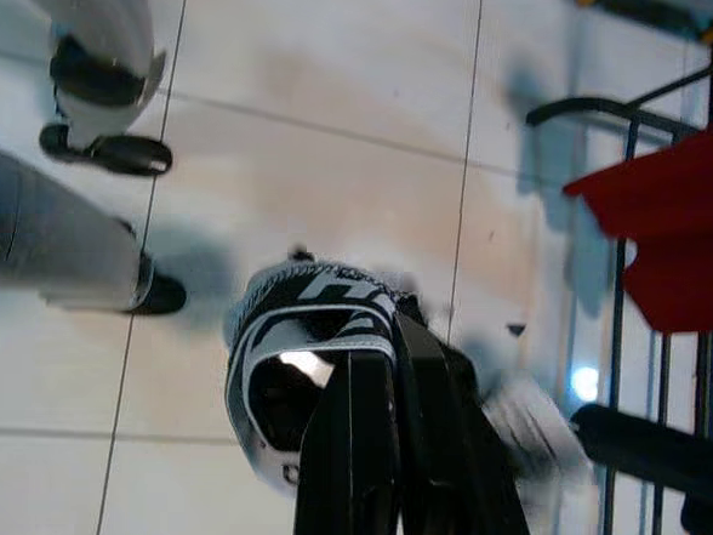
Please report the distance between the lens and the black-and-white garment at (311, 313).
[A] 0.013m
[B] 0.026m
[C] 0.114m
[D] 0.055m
C
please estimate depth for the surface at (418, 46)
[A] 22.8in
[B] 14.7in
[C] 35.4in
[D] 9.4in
C
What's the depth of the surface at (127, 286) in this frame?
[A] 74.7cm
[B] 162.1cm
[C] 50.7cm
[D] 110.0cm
C
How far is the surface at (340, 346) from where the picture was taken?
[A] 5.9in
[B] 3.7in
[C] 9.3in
B
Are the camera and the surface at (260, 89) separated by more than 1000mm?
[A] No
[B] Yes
A
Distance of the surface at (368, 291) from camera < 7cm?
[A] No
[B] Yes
A
